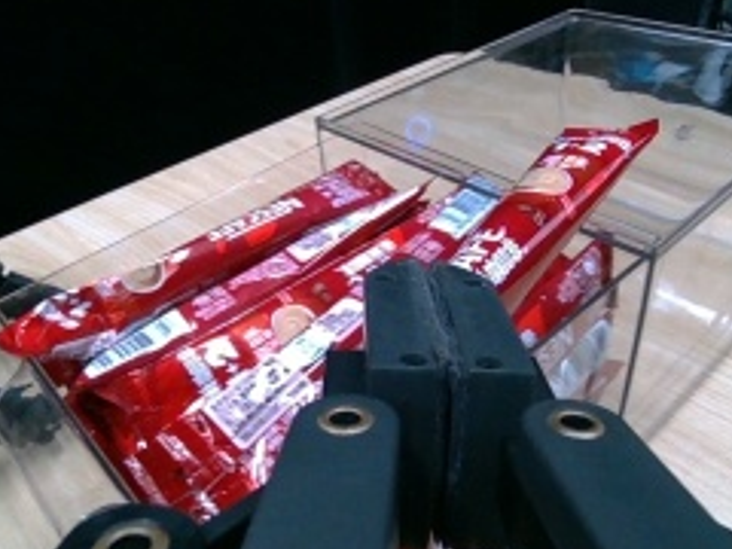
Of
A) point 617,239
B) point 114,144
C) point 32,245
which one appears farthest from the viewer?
point 114,144

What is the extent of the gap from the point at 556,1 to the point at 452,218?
175.5cm

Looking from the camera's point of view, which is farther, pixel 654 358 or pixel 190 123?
pixel 190 123

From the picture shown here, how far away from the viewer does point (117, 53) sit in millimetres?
1116

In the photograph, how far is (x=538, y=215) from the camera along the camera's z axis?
0.16 meters

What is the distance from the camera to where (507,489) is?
7.8 cm

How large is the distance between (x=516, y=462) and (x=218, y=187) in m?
0.43

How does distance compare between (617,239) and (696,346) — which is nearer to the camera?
(617,239)

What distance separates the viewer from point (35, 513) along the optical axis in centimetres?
26.8

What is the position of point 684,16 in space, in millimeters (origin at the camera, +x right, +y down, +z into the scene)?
(627, -506, 1310)

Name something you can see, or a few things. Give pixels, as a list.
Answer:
- red packet (553,190)

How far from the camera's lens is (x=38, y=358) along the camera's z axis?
19.3 centimetres

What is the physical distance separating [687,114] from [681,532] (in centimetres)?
34.6

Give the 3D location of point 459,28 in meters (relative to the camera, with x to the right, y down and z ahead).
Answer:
(0.228, -0.599, 1.636)

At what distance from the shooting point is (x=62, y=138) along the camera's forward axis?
43.54 inches

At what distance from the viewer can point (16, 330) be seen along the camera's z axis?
0.19 metres

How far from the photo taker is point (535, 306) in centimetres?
19.4

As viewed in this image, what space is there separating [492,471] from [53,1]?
1.15 metres
